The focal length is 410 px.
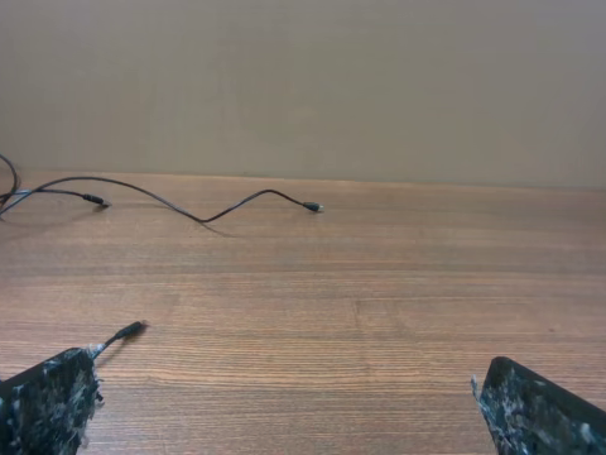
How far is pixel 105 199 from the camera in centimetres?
52.9

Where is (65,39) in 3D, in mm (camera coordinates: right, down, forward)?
(-309, -243, 520)

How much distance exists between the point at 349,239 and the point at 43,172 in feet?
1.50

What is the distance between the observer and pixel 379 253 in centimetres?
46.0

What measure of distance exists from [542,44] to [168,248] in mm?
548

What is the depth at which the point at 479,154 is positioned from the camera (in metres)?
0.63

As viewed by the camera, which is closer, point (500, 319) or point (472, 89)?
point (500, 319)

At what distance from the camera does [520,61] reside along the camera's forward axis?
0.56 metres

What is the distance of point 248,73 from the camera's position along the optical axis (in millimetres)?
553

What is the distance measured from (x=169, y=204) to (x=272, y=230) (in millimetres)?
145

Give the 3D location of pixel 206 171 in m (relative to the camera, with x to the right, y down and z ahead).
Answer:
(-0.147, -0.085, 0.620)

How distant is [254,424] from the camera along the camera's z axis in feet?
0.88

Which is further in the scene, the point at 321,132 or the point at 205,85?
the point at 321,132

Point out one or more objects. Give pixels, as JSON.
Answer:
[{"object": "wavy strand", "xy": [206, 220]}]

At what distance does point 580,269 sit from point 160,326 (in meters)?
0.44

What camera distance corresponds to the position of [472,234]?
511mm

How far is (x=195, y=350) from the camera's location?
12.58 inches

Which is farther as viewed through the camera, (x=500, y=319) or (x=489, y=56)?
(x=489, y=56)
